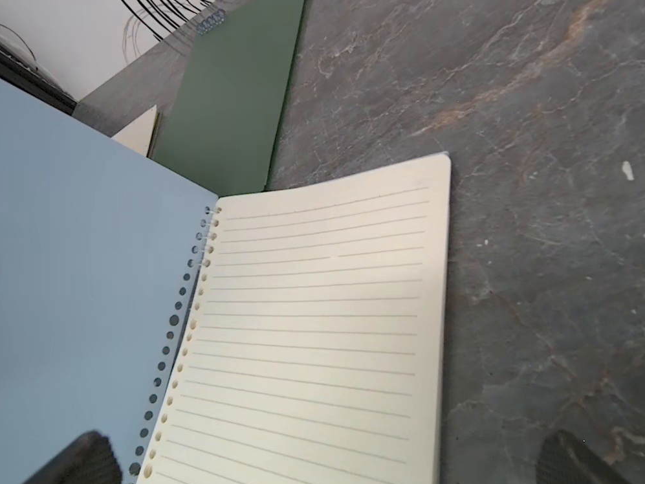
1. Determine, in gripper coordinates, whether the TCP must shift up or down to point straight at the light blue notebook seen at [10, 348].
Down
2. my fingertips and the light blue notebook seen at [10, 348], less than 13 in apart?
Yes
